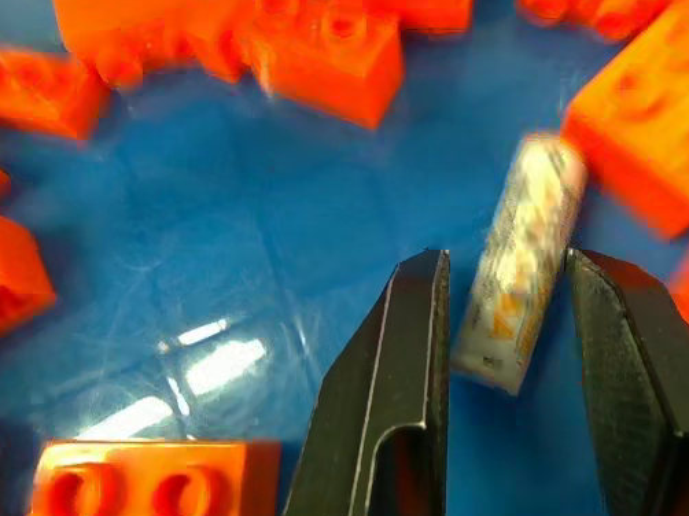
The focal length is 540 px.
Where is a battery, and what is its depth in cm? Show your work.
Pixel: (542, 194)
Opposite edges: (482, 380), (560, 139)
Apparent size = √((560 − 482)² + (380 − 139)²) = 253 px
Physical size ≈ 5.1 cm
Distance = focal length × physical size ÷ apparent size = 540 × 5.1 ÷ 253 = 10.9 cm
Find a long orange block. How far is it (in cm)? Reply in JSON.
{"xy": [191, 498], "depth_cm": 8.3}
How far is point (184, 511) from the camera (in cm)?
8.3
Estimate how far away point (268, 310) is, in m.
0.113
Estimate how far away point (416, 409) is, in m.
0.061
